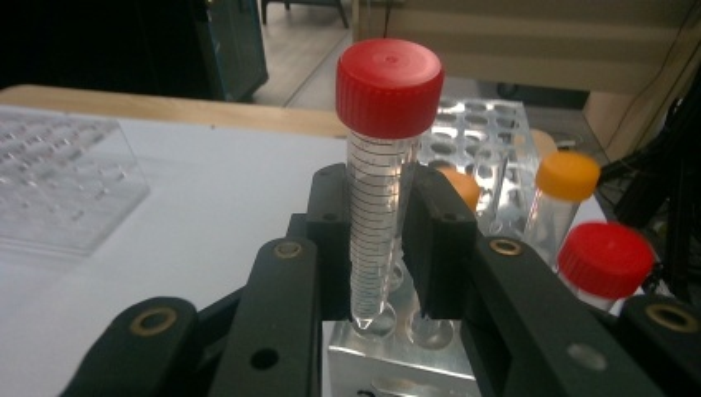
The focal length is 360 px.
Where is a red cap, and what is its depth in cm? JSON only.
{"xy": [395, 86], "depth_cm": 5.7}
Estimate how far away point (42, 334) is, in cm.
22.2
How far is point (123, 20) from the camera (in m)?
1.21
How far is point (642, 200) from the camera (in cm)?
121.0
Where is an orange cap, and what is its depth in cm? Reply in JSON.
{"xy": [567, 169], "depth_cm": 13.6}
